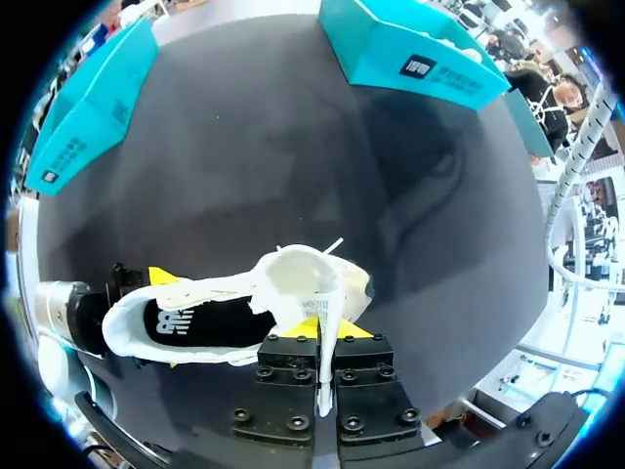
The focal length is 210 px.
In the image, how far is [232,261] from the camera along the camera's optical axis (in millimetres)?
227

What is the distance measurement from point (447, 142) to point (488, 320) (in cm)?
36.6

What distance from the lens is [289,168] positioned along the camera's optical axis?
0.246 metres

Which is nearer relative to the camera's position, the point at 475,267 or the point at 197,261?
the point at 197,261

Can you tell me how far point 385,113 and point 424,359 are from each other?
0.405 m

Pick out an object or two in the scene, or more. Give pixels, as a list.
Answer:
- tongue [298,278]

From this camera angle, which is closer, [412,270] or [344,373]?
[344,373]

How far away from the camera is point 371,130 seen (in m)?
0.272

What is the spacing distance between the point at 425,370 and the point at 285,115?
0.456 meters

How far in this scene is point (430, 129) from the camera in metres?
0.297

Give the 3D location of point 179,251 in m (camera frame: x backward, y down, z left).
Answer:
(-0.213, 0.014, 0.188)

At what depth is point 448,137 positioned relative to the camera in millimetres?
305

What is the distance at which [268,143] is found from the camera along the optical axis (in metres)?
0.243

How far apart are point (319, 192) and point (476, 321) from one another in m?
0.367

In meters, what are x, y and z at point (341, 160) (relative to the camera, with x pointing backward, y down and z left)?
(-0.260, -0.106, -0.020)

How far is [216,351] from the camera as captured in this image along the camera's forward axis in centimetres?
16.8

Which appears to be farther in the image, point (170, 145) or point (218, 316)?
point (170, 145)

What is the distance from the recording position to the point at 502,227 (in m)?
0.323
